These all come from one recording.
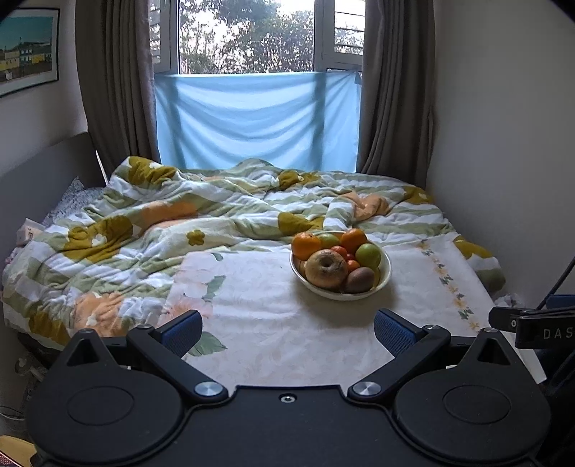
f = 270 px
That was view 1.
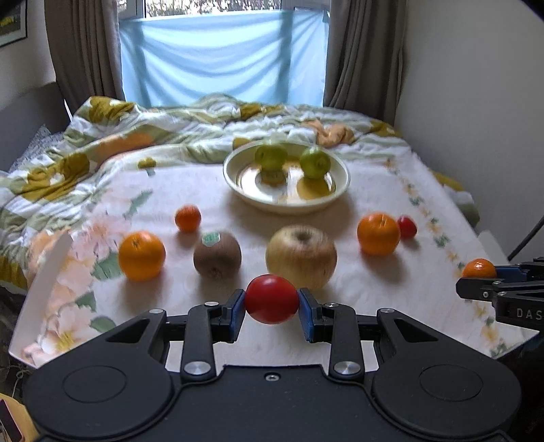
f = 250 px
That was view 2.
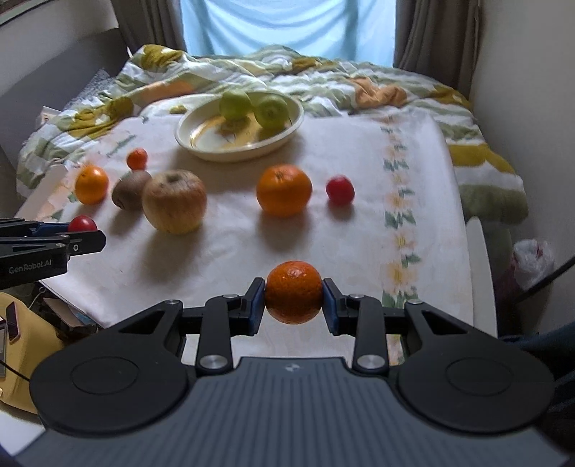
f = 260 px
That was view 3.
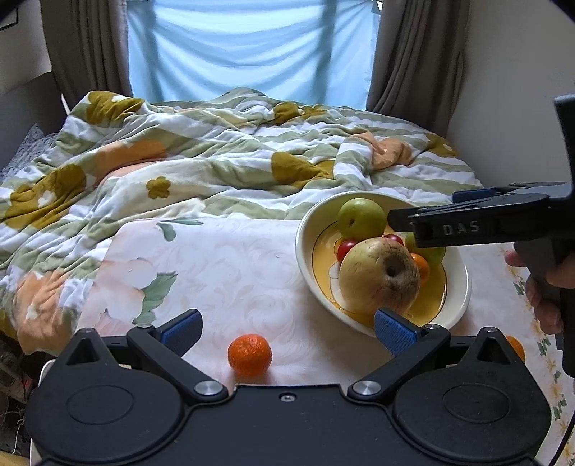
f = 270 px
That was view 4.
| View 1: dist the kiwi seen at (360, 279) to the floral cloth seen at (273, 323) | 16.0 cm |
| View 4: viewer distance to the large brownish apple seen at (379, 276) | 19.7 cm |
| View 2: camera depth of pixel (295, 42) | 119.3 cm |
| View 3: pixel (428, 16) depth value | 88.9 cm |
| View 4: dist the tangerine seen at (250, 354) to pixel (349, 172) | 54.3 cm |
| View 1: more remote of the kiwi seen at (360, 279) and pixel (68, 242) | pixel (68, 242) |
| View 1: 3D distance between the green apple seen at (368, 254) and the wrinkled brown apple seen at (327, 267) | 10.7 cm |
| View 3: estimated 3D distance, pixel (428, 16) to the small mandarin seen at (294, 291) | 145.2 cm |
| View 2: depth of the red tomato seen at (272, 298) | 13.3 cm |
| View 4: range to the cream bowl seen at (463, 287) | 23.8 cm |
